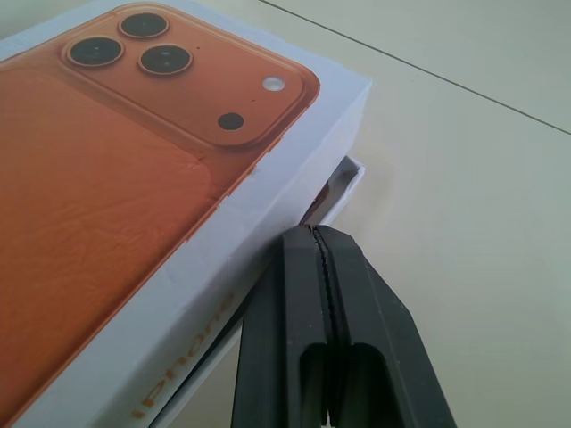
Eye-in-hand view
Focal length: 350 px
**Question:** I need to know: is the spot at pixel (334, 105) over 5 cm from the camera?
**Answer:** yes

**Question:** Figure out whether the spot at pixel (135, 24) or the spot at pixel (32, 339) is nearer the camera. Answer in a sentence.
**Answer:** The spot at pixel (32, 339) is the nearer one.

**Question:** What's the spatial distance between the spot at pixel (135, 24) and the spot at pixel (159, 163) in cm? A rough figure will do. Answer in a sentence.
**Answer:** The distance is about 6 cm.

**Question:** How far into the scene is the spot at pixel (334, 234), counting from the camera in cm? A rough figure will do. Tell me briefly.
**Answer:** Roughly 9 cm.

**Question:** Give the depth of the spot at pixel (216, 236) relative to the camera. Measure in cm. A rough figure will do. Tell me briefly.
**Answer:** Somewhere near 8 cm.

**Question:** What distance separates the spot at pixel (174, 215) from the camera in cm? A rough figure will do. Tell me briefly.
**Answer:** About 8 cm from the camera.

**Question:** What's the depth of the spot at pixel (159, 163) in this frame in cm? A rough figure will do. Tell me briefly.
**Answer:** Around 9 cm.

